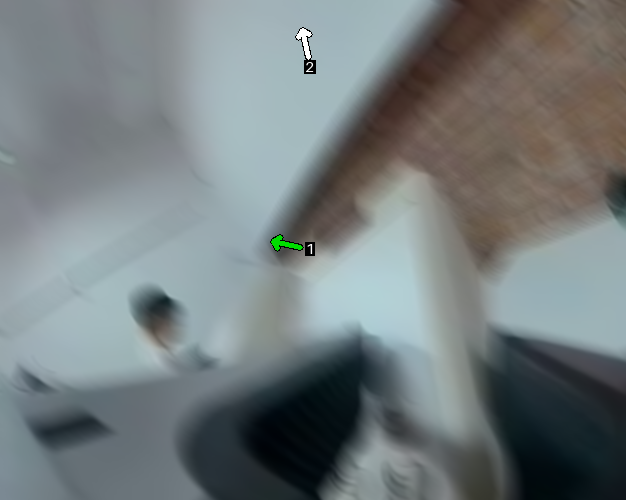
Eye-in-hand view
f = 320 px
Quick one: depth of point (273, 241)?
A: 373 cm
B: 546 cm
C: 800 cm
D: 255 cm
D
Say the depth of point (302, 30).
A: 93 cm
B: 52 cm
A
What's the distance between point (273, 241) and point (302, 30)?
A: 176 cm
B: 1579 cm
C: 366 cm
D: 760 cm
A
